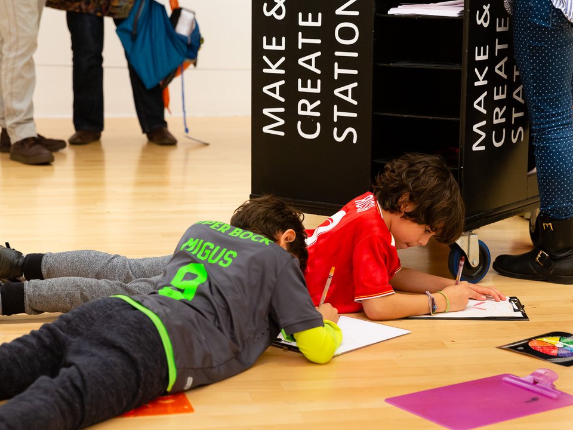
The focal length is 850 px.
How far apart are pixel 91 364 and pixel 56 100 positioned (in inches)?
187

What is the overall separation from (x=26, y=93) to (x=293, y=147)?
202 cm

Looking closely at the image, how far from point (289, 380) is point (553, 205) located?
3.46ft

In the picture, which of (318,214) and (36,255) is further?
(318,214)

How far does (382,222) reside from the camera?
2.07 metres

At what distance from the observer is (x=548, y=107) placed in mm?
2326

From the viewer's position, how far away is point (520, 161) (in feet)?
8.52

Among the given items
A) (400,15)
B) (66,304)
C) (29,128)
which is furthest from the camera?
(29,128)

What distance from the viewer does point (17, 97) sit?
4.15 m

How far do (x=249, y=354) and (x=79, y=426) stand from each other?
410 millimetres

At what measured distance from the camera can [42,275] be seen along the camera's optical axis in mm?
2160

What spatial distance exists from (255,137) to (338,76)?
14.8 inches

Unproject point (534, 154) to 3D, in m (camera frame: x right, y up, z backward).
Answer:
(0.71, 0.17, -2.44)

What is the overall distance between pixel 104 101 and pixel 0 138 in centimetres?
143

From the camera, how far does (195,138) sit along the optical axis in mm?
5141

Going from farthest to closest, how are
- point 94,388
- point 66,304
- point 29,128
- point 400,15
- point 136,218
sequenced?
point 29,128 → point 136,218 → point 400,15 → point 66,304 → point 94,388

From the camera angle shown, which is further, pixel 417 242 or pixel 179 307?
pixel 417 242

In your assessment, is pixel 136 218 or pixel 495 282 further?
pixel 136 218

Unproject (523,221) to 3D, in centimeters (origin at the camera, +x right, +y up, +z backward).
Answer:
(90, -2, -319)

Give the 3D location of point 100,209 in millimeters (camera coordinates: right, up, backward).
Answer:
(-698, 21, -3228)

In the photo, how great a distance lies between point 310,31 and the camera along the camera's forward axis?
8.34ft

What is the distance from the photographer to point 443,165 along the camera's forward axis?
7.07 ft

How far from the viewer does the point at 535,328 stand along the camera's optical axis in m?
2.02
